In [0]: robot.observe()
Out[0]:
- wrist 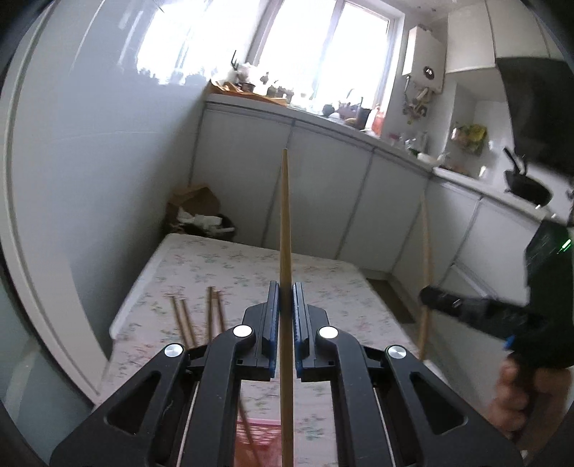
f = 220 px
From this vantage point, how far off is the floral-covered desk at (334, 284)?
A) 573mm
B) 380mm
A
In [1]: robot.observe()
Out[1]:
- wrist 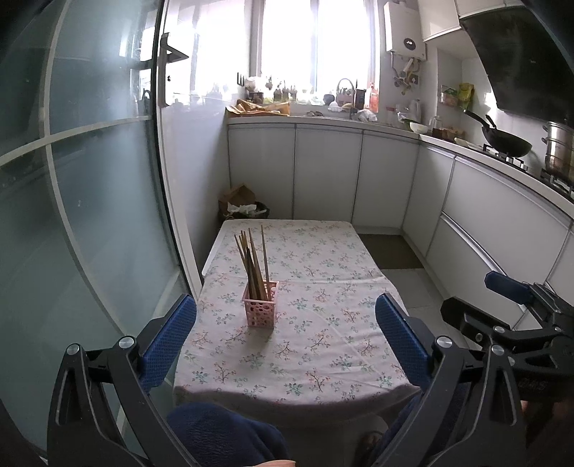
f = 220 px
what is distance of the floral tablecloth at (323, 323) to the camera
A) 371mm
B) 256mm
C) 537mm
C
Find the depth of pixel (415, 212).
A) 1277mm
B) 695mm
A
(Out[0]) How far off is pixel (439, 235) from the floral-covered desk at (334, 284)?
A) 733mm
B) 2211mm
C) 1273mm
A
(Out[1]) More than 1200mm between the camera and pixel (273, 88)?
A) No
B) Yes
B
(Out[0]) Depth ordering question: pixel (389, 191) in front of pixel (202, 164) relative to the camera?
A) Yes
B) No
B
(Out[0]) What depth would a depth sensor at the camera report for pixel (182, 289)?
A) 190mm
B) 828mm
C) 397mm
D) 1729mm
C
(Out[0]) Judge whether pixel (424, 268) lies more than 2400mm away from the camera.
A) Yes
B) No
B
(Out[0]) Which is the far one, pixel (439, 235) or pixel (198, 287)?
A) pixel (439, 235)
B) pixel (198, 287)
A
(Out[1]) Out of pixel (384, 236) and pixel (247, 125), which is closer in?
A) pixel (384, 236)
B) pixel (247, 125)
B
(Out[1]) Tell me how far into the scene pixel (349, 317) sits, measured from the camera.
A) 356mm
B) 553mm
B
